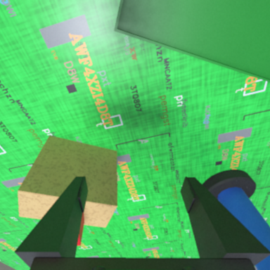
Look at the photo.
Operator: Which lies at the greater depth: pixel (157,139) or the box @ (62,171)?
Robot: pixel (157,139)
